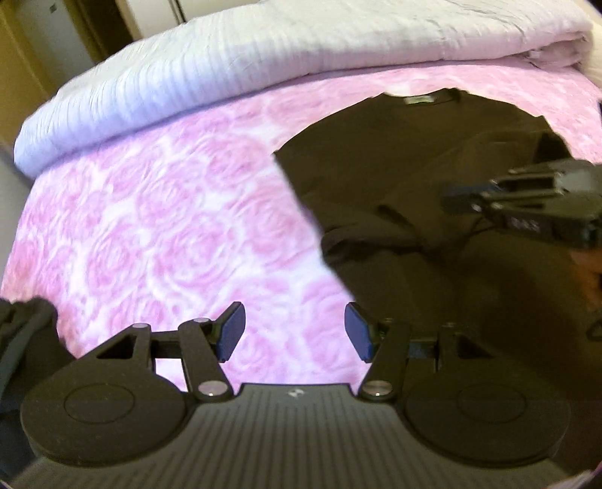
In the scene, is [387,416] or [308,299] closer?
[387,416]

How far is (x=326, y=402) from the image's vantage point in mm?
58

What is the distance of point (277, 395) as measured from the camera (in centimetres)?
6.1

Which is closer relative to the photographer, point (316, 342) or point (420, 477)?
point (420, 477)

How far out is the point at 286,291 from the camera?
0.962 ft

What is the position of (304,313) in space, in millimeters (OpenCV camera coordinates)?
(5, 62, 278)

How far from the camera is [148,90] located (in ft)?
1.392

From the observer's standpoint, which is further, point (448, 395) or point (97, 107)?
point (97, 107)

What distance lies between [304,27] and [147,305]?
22.53 inches

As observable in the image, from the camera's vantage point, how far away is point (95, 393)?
0.049 metres

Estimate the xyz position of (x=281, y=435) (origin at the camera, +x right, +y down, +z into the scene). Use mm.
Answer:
(-4, 36, 47)

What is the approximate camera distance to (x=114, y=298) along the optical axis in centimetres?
32.8

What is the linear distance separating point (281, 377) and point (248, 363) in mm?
36

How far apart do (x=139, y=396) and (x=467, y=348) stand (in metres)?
0.102

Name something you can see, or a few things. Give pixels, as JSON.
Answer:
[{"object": "pink rose blanket", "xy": [169, 211]}, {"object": "rolled white duvet", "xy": [263, 53]}]

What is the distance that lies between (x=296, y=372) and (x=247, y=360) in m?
0.052

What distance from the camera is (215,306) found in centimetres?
29.8

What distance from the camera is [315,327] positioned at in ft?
0.882
